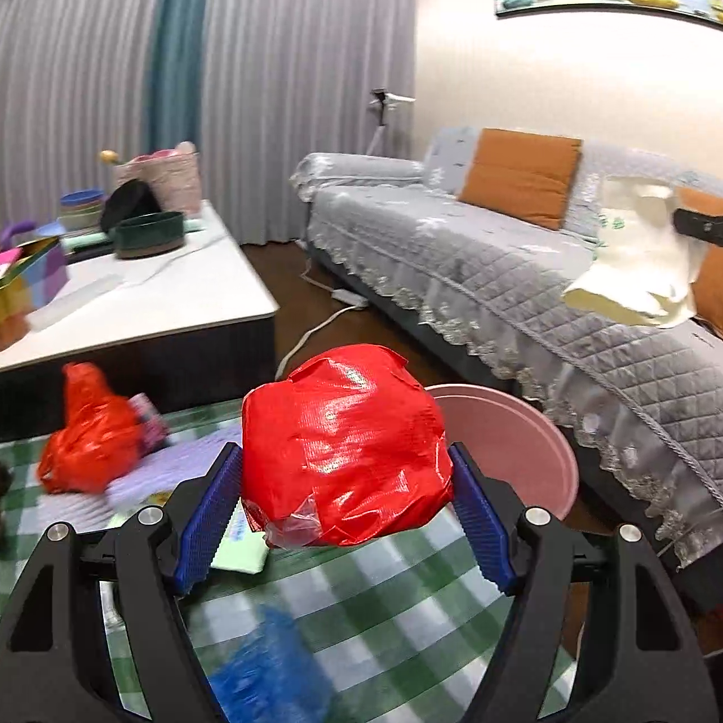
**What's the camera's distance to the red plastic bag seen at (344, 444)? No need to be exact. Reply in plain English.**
The distance from the camera to the red plastic bag seen at (344, 444) is 10 centimetres.

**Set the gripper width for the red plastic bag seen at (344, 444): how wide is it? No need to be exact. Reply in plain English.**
The red plastic bag seen at (344, 444) is roughly 7 centimetres across.

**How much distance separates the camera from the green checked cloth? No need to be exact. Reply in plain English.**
The estimated depth of the green checked cloth from the camera is 18 centimetres.

